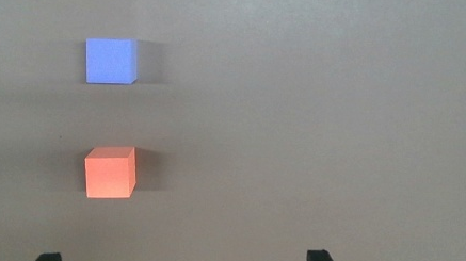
[request] Which side border of the image, right or left, has more space between it and the blue block located at (x=111, y=58)?
[reply] right
[request] Reading the photo row by row from the top, which of the orange block located at (x=109, y=165) or the blue block located at (x=111, y=58) would you reach first?
[reply] the blue block
